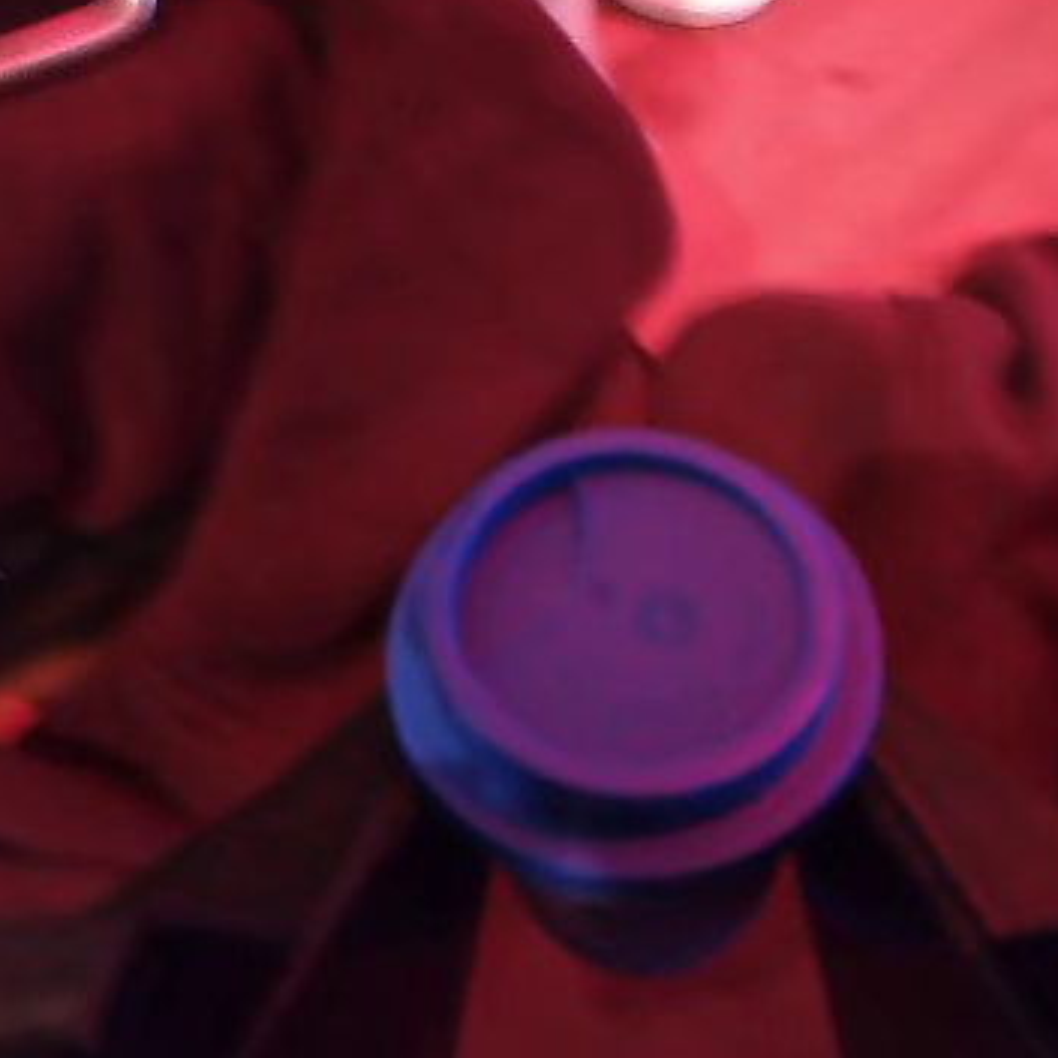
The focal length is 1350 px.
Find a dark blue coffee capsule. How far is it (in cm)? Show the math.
Pixel: (635, 650)
Edge pixels: (463, 501), (797, 834)
Span in pixels = √((797 − 463)² + (834 − 501)²) = 472 px
Actual span ≈ 3.2 cm
Depth = focal length × actual span ÷ span in pixels = 1350 × 3.2 ÷ 472 = 9.2 cm
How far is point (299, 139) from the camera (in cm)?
26.4
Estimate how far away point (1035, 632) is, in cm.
31.0
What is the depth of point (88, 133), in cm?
24.6
